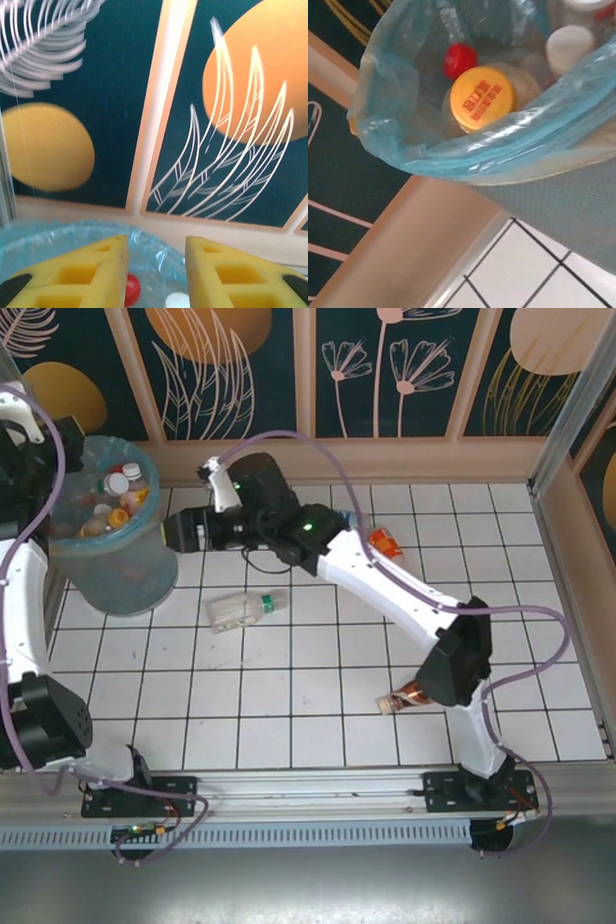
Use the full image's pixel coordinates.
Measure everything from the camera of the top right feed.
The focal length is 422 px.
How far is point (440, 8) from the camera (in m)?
0.35
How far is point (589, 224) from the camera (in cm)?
28.3
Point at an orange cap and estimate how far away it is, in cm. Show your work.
Pixel: (481, 99)
Edge pixels: (451, 111), (509, 80)
Span in pixels = sqrt((509 - 451)**2 + (111 - 80)**2) = 66 px
True span ~ 3.0 cm
Depth = focal length * true span / span in pixels = 422 * 3.0 / 66 = 19.2 cm
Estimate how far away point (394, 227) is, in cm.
57.4
